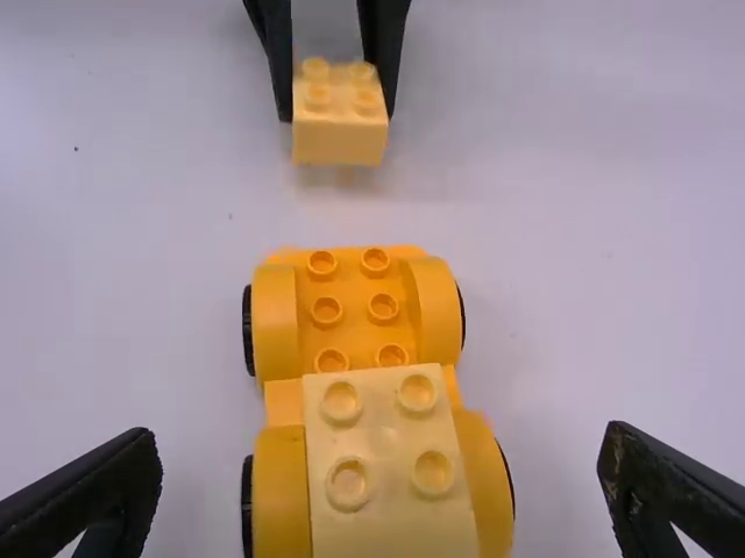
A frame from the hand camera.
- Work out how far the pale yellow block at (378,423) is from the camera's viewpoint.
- Measured from the camera, the pale yellow block at (378,423) is 0.095 m away.
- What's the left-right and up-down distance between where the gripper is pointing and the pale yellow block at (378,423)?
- The gripper is lined up with the pale yellow block at (378,423) once it moves 0.000 m to the right and 0.005 m up.
